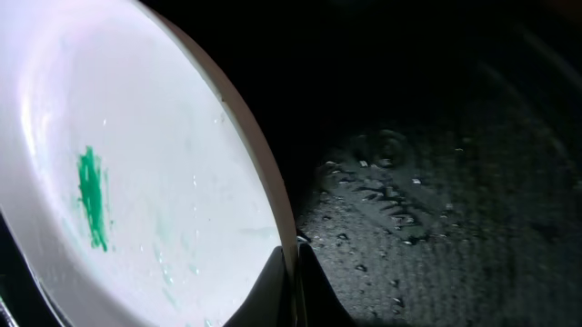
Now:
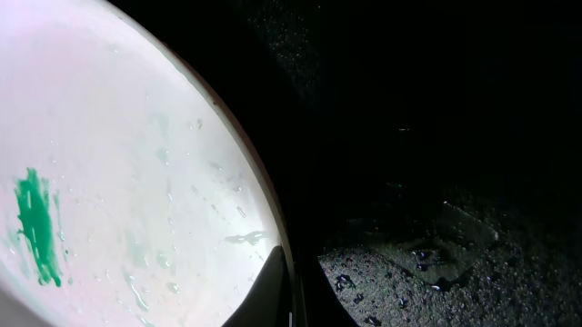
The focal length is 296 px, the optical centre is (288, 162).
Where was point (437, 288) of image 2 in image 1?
[408, 243]
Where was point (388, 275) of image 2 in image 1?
[374, 233]
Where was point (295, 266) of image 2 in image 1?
on the gripper
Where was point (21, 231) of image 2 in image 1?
[80, 199]
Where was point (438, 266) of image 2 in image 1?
[409, 227]
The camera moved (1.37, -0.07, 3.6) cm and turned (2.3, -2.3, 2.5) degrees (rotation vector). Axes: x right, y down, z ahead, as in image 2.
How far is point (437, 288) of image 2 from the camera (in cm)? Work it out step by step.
Same point in image 1: (408, 243)
Lens distortion: small
Corrected for the turn = (408, 243) rotated by (-2.3, 2.3, -2.5) degrees = (427, 252)
Disparity in y = 252 - 288 = -36 px
Pixels from centre = 252 - 162 = 90 px
Depth = (focal length * move down - pixels from centre * move ahead) / disparity = (296 * (-0.07) - 90 * 3.6) / (-36) = (-20.72 - 324) / (-36) = -344.72 / (-36) = 9.6 cm
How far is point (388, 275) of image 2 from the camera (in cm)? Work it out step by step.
Same point in image 1: (374, 233)
Lens distortion: small
Corrected for the turn = (374, 233) rotated by (-2.3, 2.3, -2.5) degrees = (391, 243)
Disparity in y = 243 - 275 = -32 px
Pixels from centre = 243 - 162 = 81 px
Depth = (focal length * move down - pixels from centre * move ahead) / disparity = (296 * (-0.07) - 81 * 3.6) / (-32) = (-20.72 - 291.6) / (-32) = -312.32 / (-32) = 9.8 cm
